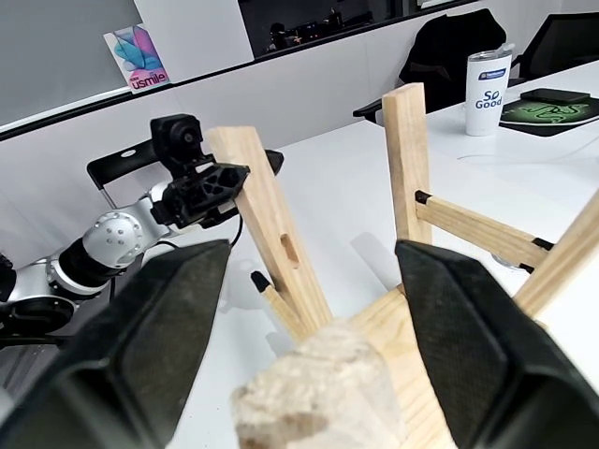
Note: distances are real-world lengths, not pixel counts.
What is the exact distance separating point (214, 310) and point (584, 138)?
0.813 meters

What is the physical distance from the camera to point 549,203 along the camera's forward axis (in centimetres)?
44.3

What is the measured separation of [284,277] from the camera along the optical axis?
0.261 metres

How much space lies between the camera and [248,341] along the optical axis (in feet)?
1.187

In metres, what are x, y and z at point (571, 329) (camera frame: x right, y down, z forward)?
(0.268, 0.093, 0.284)

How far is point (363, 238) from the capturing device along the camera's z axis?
0.475 meters

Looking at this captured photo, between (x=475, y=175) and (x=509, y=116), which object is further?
(x=509, y=116)

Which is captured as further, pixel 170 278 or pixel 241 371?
pixel 241 371

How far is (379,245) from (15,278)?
1.505 ft

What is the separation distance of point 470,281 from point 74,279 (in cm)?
39.1

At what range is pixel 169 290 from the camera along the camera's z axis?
64 millimetres

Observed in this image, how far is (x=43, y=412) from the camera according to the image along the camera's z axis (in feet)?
0.146

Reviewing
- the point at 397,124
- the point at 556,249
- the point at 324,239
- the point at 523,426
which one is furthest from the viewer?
the point at 324,239

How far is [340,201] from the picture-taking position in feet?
1.929

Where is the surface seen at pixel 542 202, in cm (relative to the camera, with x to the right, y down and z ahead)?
(37.4, -5.6, 44.9)

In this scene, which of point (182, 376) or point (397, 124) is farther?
point (397, 124)

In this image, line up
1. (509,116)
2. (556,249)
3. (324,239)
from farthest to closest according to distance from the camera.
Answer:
(509,116)
(324,239)
(556,249)

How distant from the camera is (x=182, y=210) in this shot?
250mm

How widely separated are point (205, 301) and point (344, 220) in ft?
1.520

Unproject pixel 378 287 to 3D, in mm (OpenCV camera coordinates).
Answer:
(99, 67, 384)

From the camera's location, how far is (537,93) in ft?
2.658

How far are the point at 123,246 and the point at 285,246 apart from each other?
18.4cm

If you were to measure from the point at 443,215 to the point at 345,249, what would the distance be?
0.222 metres
